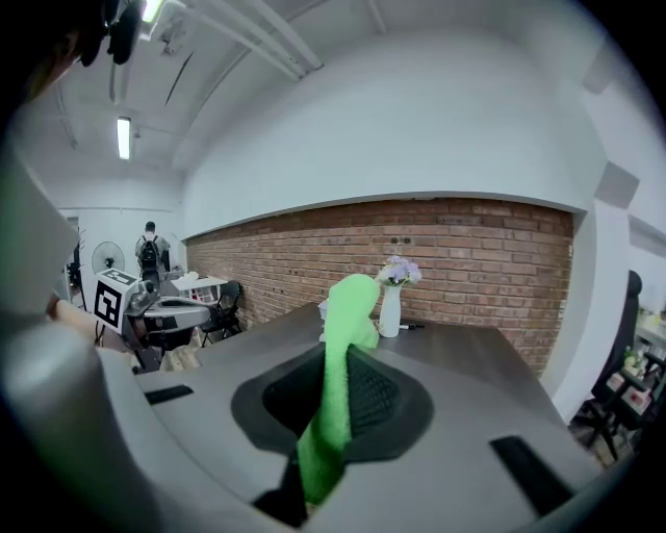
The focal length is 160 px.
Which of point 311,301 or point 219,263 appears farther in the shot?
point 219,263

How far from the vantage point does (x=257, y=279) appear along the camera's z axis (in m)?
1.459

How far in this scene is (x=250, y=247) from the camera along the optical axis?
1.482 metres

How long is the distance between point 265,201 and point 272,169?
0.864 ft

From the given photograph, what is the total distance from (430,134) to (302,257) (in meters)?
1.097

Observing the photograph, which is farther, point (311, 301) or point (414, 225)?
point (311, 301)

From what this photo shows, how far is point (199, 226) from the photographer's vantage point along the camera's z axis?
6.414 feet

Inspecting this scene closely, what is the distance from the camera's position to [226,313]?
1389 mm

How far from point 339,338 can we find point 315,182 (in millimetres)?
985

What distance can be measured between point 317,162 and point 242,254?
1246 millimetres

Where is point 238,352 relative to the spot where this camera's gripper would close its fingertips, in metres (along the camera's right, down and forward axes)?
(-0.371, 0.272, 0.400)

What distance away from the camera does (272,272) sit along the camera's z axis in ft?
4.408

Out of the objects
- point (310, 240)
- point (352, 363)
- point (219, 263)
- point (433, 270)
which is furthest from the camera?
point (219, 263)

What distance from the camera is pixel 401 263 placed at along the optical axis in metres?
0.621

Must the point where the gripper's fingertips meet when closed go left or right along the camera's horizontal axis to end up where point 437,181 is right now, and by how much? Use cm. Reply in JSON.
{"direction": "right", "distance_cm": 46.5}

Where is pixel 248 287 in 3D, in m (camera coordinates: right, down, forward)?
(-0.958, 0.211, 1.561)

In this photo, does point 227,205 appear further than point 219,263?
No

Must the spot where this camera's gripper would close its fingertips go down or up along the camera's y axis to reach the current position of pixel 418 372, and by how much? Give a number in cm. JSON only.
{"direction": "down", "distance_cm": 28.6}

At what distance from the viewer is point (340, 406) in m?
0.092

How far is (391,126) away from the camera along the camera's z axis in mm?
641

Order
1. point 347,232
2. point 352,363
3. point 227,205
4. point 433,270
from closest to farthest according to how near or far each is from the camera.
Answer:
point 352,363, point 433,270, point 347,232, point 227,205

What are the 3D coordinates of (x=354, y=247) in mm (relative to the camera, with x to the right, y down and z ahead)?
(108, -130, 960)

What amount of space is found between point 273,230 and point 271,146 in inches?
28.51

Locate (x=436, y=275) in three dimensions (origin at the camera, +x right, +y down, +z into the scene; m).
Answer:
(0.529, 0.037, 0.753)

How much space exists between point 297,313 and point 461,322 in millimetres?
946

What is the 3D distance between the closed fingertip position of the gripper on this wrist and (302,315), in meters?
0.845

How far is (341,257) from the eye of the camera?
39.65 inches
